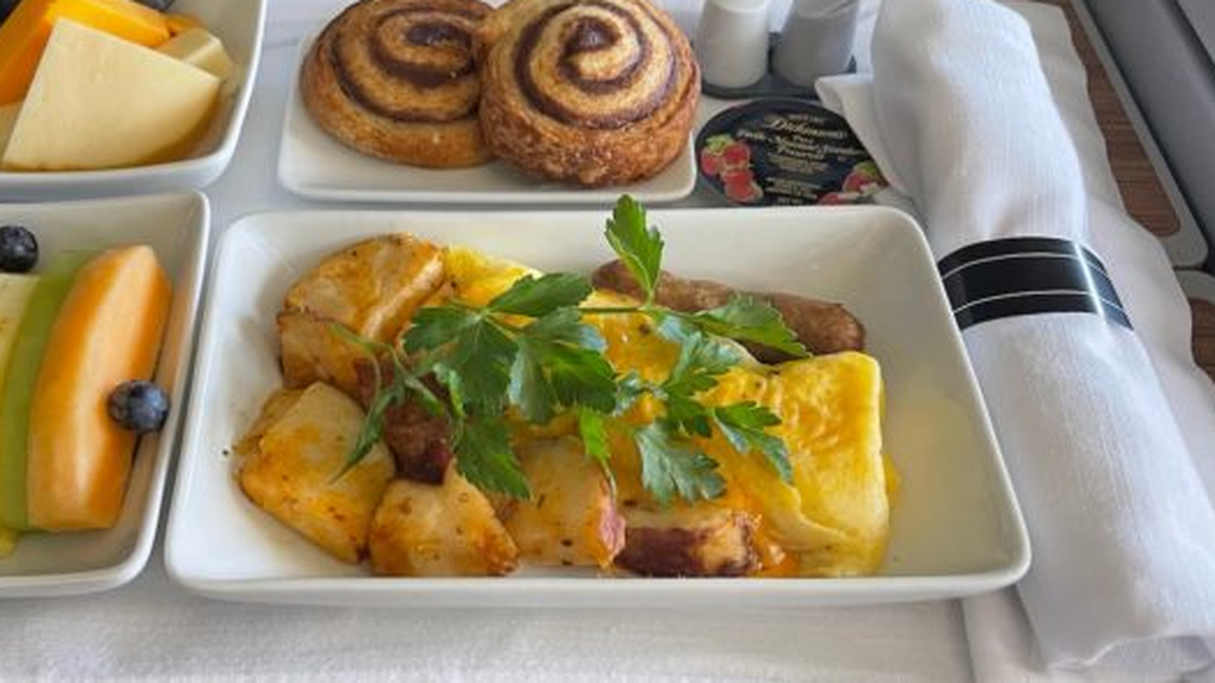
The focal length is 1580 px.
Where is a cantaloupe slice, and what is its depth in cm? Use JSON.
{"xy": [84, 385], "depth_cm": 35.8}
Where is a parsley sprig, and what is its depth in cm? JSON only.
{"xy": [577, 376], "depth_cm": 34.4}
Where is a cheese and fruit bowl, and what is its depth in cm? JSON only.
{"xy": [56, 65], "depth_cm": 43.8}
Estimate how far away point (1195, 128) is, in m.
0.45
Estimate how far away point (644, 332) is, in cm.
36.6
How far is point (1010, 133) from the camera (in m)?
0.42
